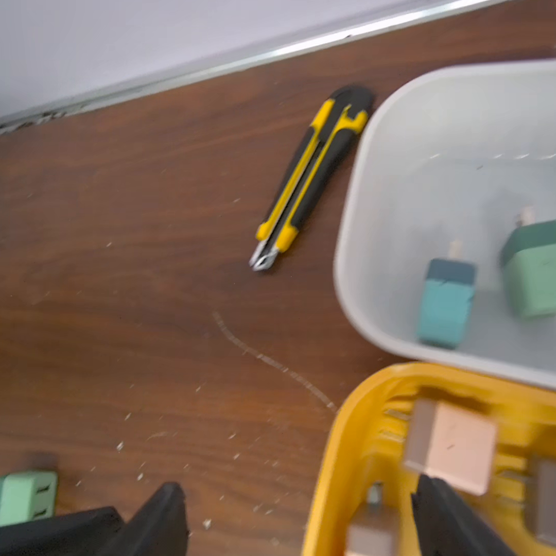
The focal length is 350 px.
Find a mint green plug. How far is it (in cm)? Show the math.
Location: (536, 254)
Opposite edges: (531, 223), (546, 315)
Apparent size = √((546 - 531)² + (315 - 223)²) = 93 px
Actual size ≈ 4.8 cm
Distance from the camera = focal length · actual size / apparent size = 350 · 4.8 / 93 = 18.1 cm
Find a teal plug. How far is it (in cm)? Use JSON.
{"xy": [450, 278], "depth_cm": 20.6}
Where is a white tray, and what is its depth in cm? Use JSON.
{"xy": [485, 140], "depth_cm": 23.1}
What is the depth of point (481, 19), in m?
0.30
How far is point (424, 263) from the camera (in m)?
0.26
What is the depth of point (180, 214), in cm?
36.1
